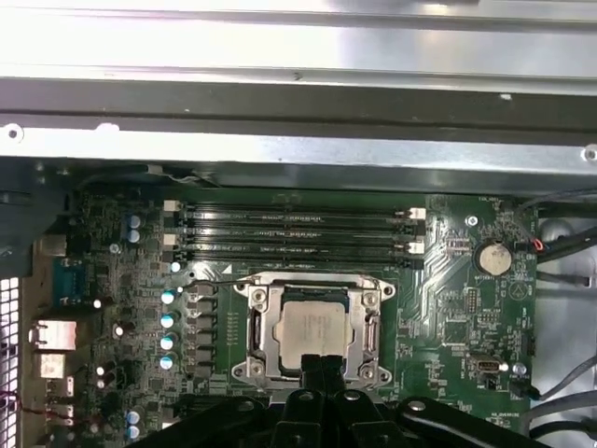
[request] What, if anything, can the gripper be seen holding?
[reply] No object can be clearly seen in the gripper, which is positioned over the lower edge of the processor.
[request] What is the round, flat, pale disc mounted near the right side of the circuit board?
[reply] A coin cell battery
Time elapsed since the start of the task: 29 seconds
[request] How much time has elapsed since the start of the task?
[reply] 29 seconds
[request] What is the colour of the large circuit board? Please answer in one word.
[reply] Green
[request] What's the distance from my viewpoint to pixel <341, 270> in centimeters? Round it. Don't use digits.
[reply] Twenty-four centimetres
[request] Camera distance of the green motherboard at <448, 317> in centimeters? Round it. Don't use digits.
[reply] Twenty-four centimetres
